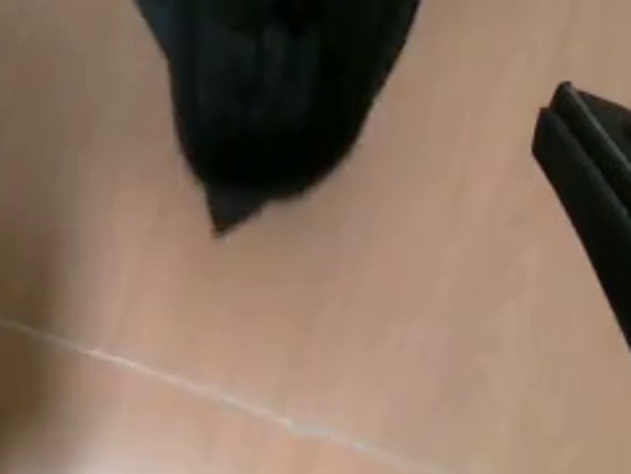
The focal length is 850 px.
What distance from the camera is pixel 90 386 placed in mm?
676

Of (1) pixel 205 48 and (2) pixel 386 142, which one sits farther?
(2) pixel 386 142

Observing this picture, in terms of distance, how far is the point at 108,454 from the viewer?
0.68 metres

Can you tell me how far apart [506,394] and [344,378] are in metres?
0.12

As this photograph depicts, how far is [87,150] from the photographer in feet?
2.22

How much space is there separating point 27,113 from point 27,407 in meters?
0.24

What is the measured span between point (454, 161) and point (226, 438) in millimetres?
284

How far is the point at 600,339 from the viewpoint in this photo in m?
0.71

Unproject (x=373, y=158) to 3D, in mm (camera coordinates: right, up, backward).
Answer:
(44, 63, -695)

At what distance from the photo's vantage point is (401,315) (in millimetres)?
698

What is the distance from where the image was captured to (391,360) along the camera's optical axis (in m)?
0.70

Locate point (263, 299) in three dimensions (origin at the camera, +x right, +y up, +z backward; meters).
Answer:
(-0.043, -0.050, -0.688)

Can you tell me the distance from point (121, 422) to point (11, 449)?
9.2cm

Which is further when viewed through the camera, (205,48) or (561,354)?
(561,354)

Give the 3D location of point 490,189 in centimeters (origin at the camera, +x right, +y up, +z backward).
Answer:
(13.6, 3.8, -70.4)

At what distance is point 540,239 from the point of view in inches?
27.86

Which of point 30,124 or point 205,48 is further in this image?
point 30,124

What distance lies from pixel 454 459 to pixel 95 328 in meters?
0.30

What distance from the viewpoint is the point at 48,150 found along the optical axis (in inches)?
26.50

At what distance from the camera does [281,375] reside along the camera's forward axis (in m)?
0.69

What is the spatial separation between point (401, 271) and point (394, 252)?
16mm
